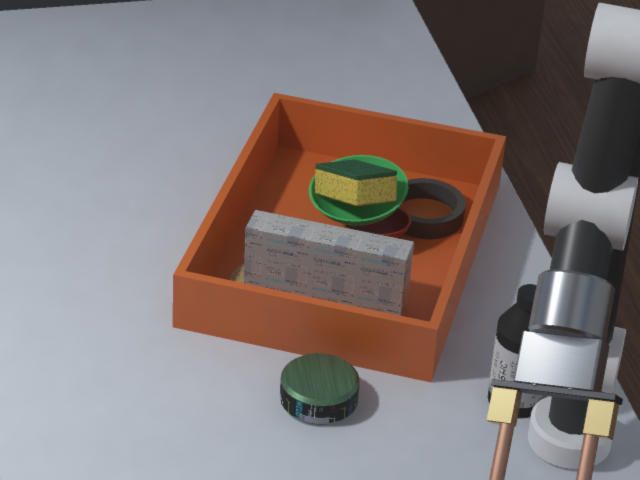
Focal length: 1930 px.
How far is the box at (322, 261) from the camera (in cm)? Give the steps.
Actual size ≈ 19.0 cm
Opposite edges: (245, 246), (409, 279)
Size in pixels = √((409 − 245)² + (279 − 246)²) = 167 px
Distance = focal length × actual size / size in pixels = 1930 × 19.0 / 167 = 219.6 cm
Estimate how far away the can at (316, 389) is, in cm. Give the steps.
Actual size ≈ 8.3 cm
Opposite edges: (280, 389), (358, 389)
Size in pixels = 358 − 280 = 78 px
Distance = focal length × actual size / size in pixels = 1930 × 8.3 / 78 = 205.4 cm
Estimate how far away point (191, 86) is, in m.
2.595
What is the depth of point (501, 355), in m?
2.054
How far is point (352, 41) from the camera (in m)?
2.711
